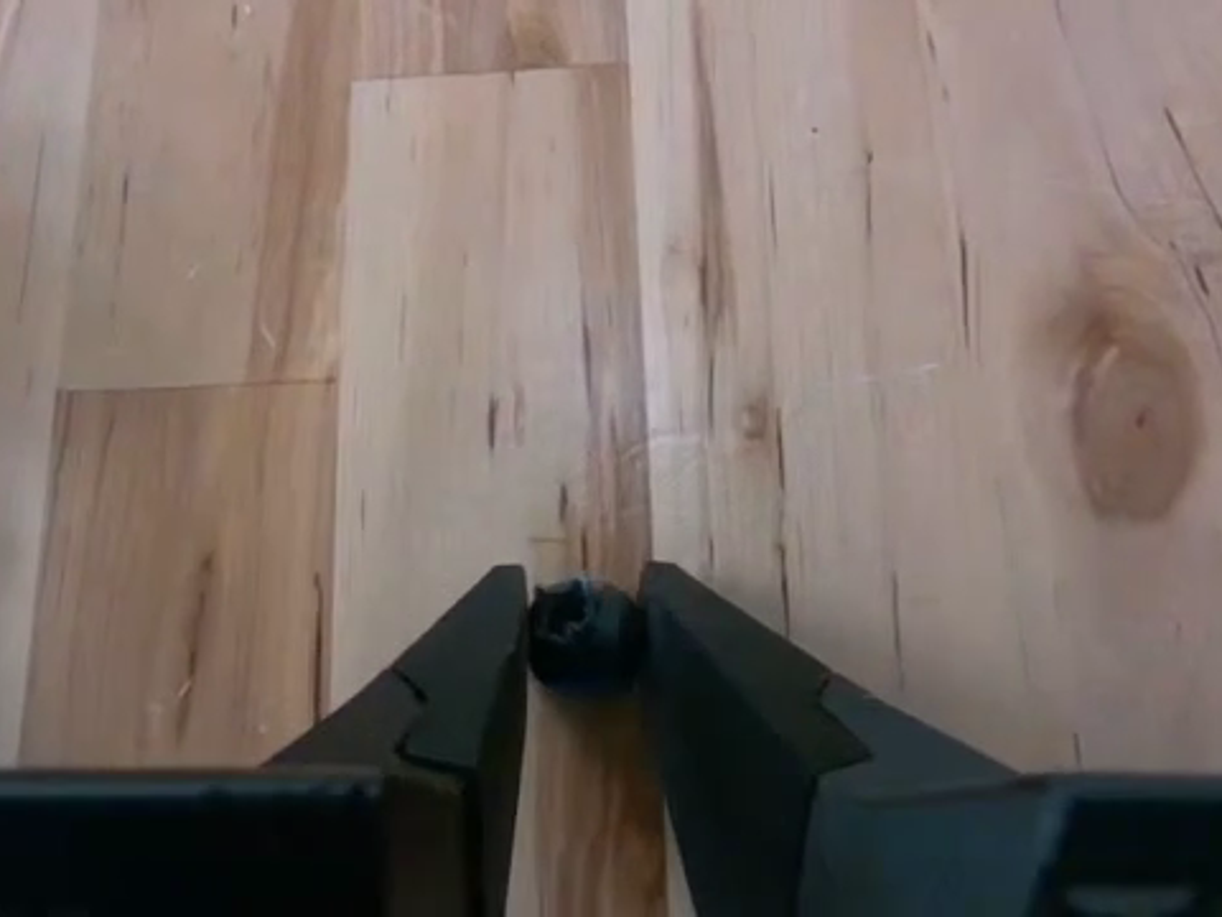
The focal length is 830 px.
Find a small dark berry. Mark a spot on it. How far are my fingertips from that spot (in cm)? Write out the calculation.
Where the fingertips would meet: pixel (599, 612), depth ≈ 11.0 cm
Small dark berry: pixel (579, 632), depth ≈ 9.7 cm
Ahead = object depth − fingertip depth = 9.7 − 11.0 = -1.3 cm
Right of the fingertips ≈ -0.3 cm
Down from the fingertips ≈ 0.0 cm
Total distance = √(ahead² + right² + down²) = √((-1.3)² + (-0.3)² + 0.0²) = 1.3 cm
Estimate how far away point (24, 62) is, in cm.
13.0
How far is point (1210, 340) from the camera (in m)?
0.103
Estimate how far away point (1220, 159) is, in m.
0.106
